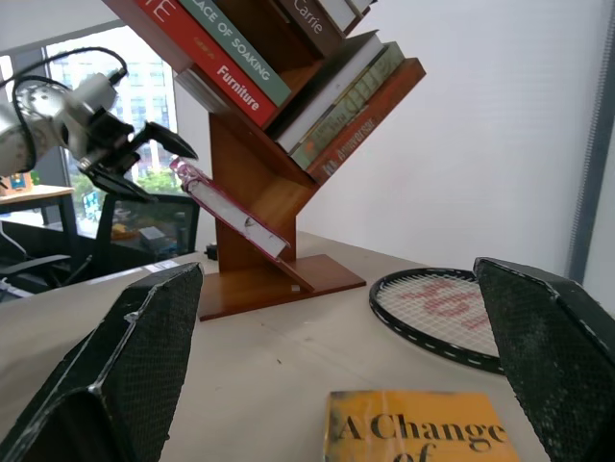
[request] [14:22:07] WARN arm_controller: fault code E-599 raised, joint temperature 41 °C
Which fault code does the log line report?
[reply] E-599
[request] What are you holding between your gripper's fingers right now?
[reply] Nothing; the fingers are open.
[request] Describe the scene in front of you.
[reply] A light-coloured table holds a brown wooden bookshelf with slanted shelves full of books, a black-framed racket and a yellow-orange book lying near your gripper. On the left, another robot arm has its gripper at a book low on the shelf. Behind it are a dark chair and a window with buildings and greenery outside.
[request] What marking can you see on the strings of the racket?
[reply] The pale strings have a red marking printed across them.
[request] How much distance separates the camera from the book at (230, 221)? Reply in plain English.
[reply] Estimated at 49.6 centimetres.
